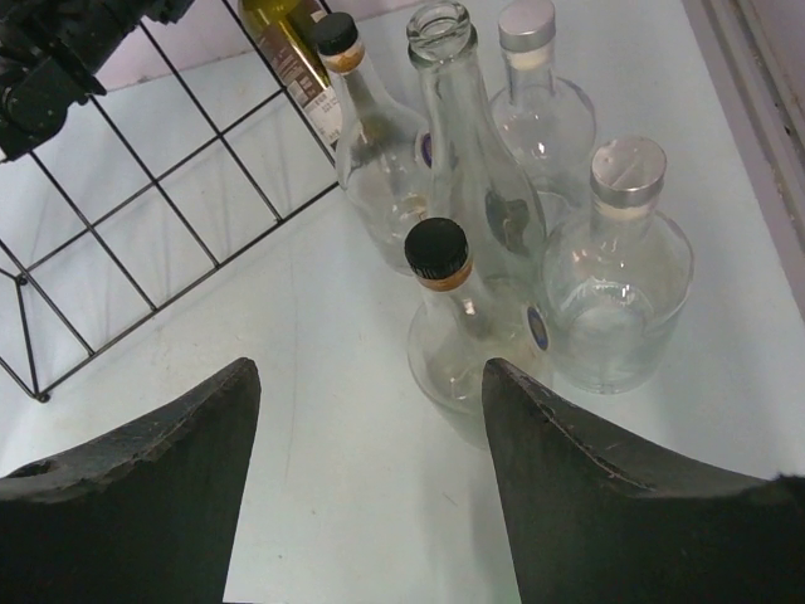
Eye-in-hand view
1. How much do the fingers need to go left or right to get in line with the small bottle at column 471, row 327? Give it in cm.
5.4 centimeters to the right
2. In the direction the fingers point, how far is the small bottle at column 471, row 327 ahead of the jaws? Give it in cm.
9.1 centimeters
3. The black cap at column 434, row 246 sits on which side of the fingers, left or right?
right
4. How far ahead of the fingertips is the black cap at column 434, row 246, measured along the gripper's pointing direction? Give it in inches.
3.6 inches
